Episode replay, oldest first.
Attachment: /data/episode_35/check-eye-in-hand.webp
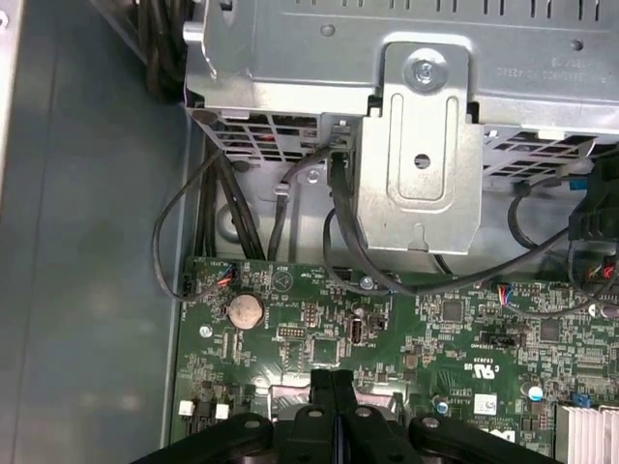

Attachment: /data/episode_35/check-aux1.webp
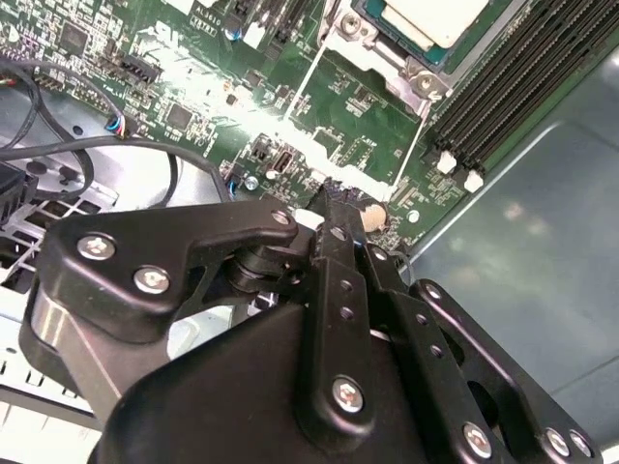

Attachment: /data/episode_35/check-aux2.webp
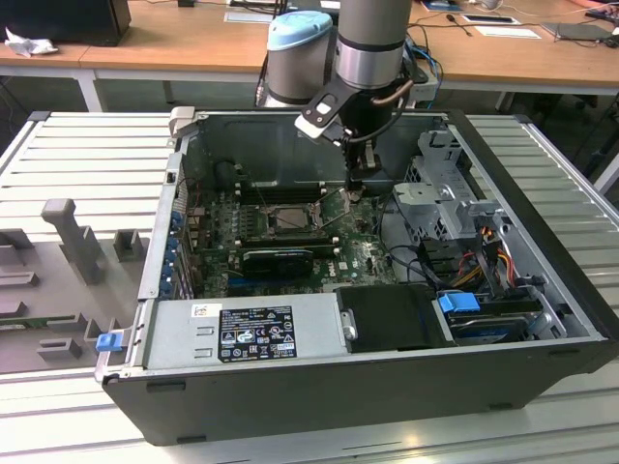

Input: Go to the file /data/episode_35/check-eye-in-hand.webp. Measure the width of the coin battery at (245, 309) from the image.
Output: 2.2 cm.
